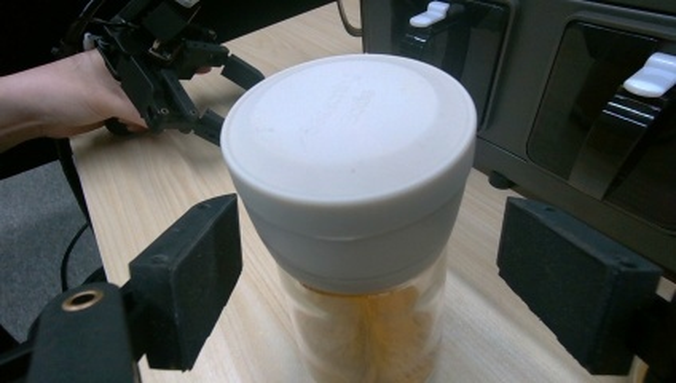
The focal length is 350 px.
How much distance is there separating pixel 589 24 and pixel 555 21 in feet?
0.051

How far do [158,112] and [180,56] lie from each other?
7.8cm

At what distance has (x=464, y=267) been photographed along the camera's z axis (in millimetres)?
207

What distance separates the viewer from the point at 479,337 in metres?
0.177

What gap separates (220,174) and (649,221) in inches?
10.84

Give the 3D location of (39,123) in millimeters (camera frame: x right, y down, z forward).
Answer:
(-244, -55, 282)

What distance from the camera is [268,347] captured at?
0.602ft

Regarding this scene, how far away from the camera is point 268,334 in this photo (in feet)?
0.616

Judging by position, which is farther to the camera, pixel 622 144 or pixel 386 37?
pixel 386 37

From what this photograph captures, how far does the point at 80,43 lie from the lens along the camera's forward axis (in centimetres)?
28.8

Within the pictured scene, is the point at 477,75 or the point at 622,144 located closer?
the point at 622,144

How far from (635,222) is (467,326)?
0.099 metres

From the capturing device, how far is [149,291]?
6.5cm

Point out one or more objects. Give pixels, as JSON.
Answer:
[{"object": "jar", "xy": [351, 160]}]

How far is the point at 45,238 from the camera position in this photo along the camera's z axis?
3.868ft

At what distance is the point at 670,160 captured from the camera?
150 mm

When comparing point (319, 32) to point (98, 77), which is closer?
point (98, 77)

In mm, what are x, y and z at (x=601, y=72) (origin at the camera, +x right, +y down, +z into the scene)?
(124, -56, 161)
